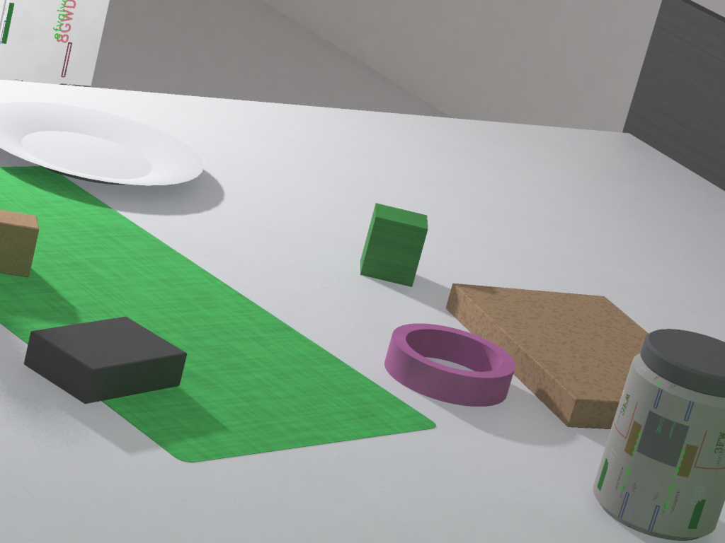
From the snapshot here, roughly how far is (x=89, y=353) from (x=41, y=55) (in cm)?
141.0

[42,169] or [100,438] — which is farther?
[42,169]

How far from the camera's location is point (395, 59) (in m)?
5.444

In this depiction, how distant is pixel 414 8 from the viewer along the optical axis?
5383mm

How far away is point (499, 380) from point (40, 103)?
0.606 m

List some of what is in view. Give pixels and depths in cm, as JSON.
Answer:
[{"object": "box", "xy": [557, 346], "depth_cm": 174.9}, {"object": "block", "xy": [394, 244], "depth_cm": 185.6}]

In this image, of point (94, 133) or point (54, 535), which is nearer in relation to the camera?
point (54, 535)

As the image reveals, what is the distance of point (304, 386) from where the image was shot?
1.603m

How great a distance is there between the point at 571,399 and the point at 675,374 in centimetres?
19.0

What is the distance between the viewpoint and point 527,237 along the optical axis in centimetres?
208.3

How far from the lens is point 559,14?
16.246ft

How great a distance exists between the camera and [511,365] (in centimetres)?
168.2

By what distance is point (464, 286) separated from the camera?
5.998ft

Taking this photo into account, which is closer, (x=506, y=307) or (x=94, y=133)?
(x=506, y=307)

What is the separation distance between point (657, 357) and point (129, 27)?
394.9 centimetres

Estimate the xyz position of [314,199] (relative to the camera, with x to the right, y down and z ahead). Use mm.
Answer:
(-44, -67, 2032)

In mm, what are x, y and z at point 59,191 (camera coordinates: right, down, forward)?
(-257, -68, 1871)

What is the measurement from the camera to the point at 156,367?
4.980 ft
